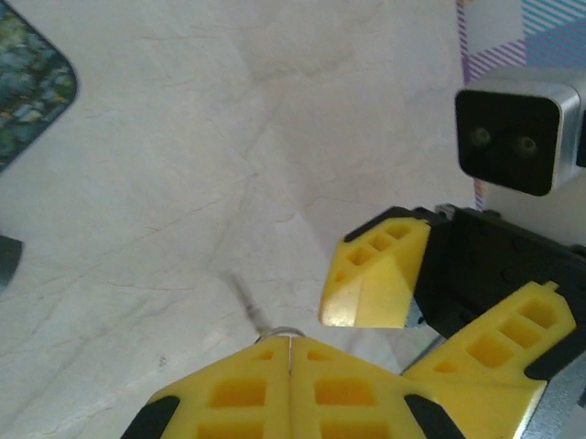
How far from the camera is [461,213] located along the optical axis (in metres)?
0.170

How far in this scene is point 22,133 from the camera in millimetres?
132

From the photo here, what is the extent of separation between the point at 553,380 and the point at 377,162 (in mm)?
349

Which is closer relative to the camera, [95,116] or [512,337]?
[512,337]

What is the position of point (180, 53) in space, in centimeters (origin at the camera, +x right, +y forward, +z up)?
(-7.7, 25.6, 12.0)

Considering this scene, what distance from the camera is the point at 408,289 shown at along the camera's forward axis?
17.1 centimetres

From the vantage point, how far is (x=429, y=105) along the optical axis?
1.713 ft

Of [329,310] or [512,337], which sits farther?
[329,310]

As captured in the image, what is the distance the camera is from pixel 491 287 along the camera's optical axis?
0.161 metres

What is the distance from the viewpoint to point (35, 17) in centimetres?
19.7

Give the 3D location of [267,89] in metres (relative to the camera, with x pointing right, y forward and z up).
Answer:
(-0.017, 0.312, 0.114)

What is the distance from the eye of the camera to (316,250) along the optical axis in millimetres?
353

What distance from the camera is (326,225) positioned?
1.192 feet

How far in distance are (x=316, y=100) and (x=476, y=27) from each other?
0.476 metres

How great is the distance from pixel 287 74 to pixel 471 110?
217 mm

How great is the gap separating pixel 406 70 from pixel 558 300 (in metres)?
0.429

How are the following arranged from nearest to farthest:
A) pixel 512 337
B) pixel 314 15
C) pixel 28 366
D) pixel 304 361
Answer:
pixel 304 361 → pixel 512 337 → pixel 28 366 → pixel 314 15
